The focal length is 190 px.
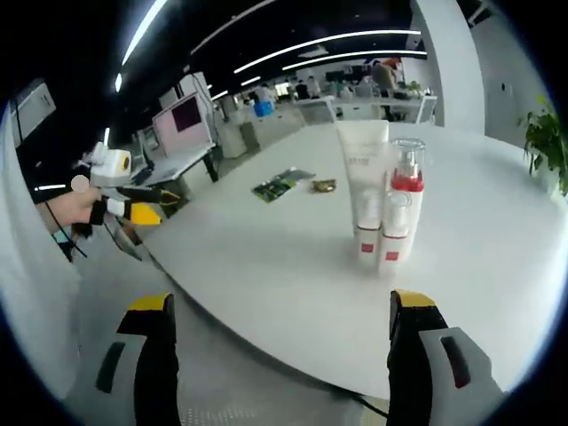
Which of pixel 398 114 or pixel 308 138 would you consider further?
pixel 398 114

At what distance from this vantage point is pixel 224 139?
3.504 metres

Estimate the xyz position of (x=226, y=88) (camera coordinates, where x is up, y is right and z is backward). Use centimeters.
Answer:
(385.6, -168.2, -469.8)

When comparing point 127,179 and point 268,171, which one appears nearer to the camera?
point 127,179

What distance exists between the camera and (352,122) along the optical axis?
6.92 inches

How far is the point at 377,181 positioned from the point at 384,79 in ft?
14.681

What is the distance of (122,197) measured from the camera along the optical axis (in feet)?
0.671

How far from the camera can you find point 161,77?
0.439 m

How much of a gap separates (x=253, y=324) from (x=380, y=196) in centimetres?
21.8

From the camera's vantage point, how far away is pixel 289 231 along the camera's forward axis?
13.89 inches

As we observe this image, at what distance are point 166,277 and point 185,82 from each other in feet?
15.829

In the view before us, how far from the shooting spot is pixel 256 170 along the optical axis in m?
0.681

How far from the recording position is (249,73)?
456.7cm

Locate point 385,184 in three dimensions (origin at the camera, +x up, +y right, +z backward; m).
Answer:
(0.033, 0.119, -0.189)

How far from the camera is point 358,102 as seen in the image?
2089 millimetres

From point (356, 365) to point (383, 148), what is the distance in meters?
0.235

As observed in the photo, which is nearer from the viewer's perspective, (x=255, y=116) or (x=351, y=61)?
(x=255, y=116)

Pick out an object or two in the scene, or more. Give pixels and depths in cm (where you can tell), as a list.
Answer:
- tall white tube (362, 164): 19.4 cm
- red band (409, 184)
